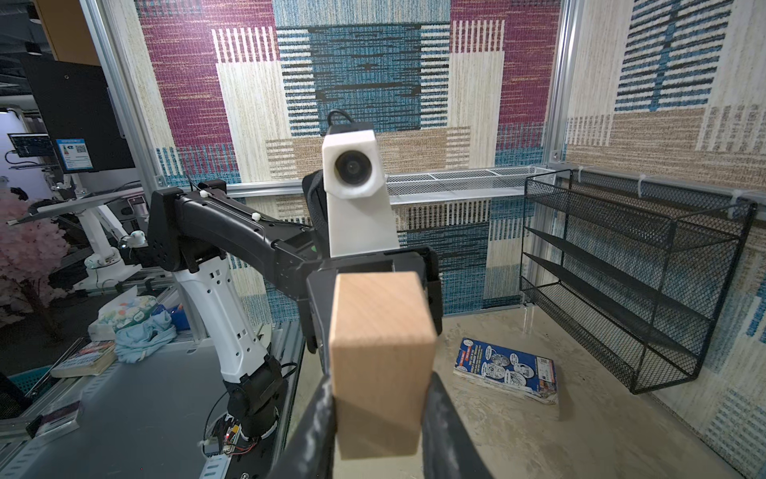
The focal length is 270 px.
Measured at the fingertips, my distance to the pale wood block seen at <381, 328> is 33 millimetres.
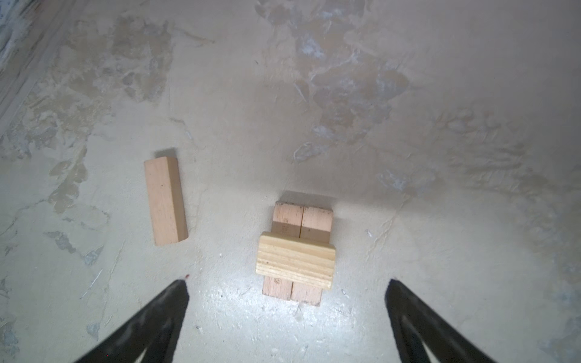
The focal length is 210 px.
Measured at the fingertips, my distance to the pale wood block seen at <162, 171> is 159 millimetres.
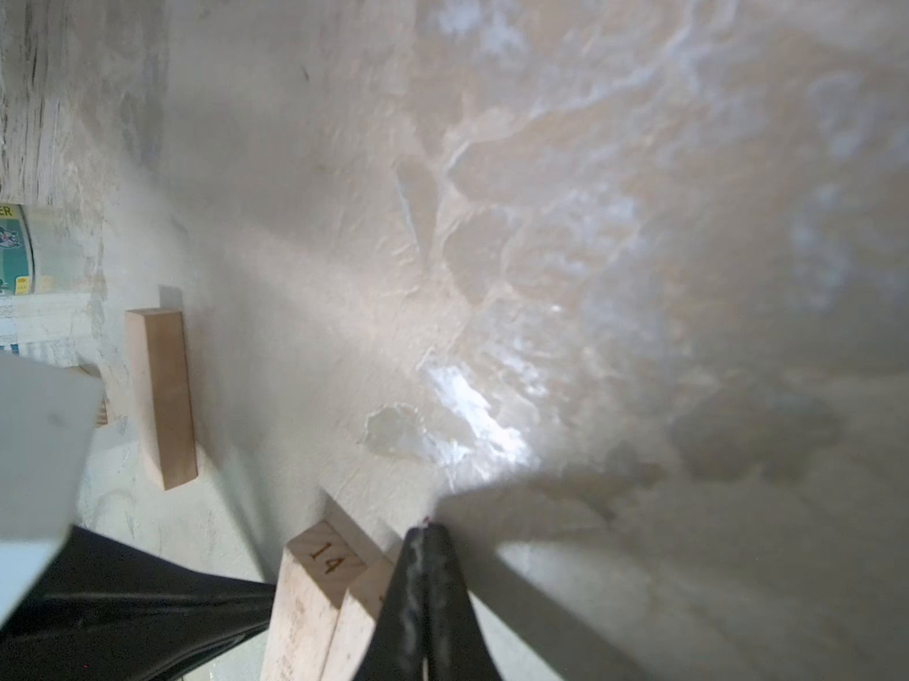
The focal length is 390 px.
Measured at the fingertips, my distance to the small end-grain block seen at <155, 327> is 144 millimetres.
